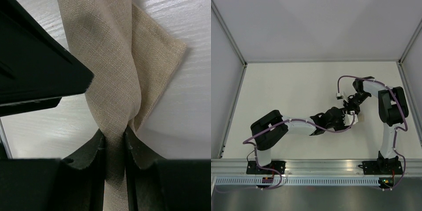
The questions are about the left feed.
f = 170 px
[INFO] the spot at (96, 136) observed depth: 11.9 cm.
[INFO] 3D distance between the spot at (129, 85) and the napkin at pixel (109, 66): 1.8 cm.
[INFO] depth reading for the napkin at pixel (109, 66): 11.3 cm.
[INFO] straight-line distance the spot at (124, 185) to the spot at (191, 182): 11.2 cm.
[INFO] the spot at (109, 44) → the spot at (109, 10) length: 2.6 cm.
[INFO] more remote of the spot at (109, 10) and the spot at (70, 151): The spot at (70, 151).
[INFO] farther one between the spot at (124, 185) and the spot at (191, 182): The spot at (124, 185).
